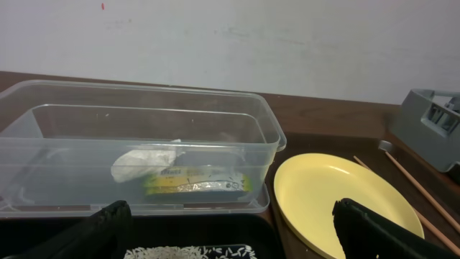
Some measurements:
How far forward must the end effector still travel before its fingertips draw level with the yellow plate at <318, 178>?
approximately 217 millimetres
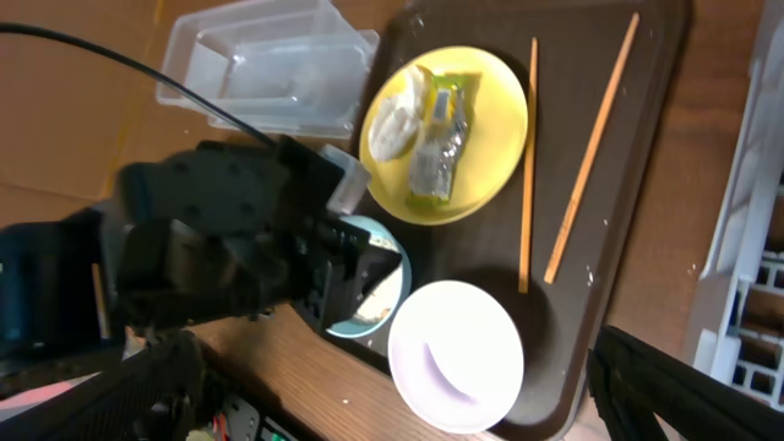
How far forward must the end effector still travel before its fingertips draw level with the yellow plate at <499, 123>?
approximately 310 millimetres
